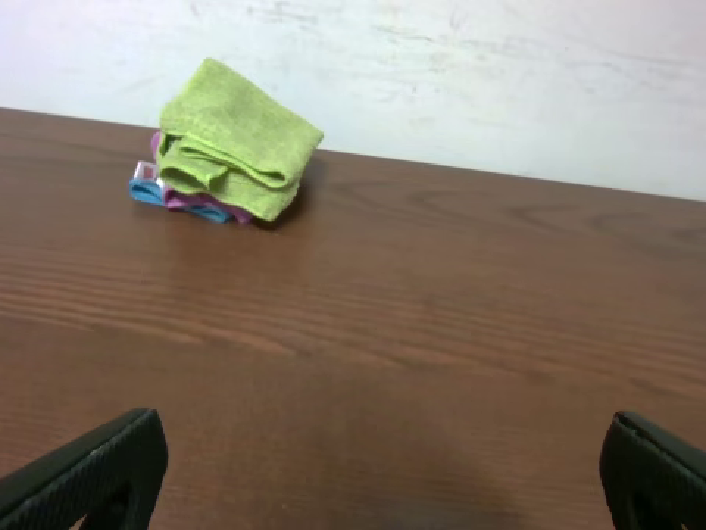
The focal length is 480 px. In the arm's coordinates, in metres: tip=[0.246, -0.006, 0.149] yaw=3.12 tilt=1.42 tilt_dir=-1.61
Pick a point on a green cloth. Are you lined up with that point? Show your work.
Green cloth: pixel (237, 146)
Where the gripper would land, going straight down: below the image
Error right in the image ≈ -0.113 m
Error up in the image ≈ 0.336 m
Image right, in the arm's axes = (cos(yaw), sin(yaw)) = (cos(3.12), sin(3.12)) = (-1.000, 0.022)
Image up, in the arm's axes = (-sin(yaw), cos(yaw)) = (-0.022, -1.000)
Move = error right * image right + error up * image up = -0.113 * (-1.000, 0.022) + 0.336 * (-0.022, -1.000) = (0.106, -0.338) m
New position = tip + move = (0.246, -0.006) + (0.106, -0.338) = (0.352, -0.344) m
Distance to move = sqrt(0.106^2 + (-0.338)^2) = 0.354 m
Lined up (within 0.02 m)? 0.354 >= 0.02, so no
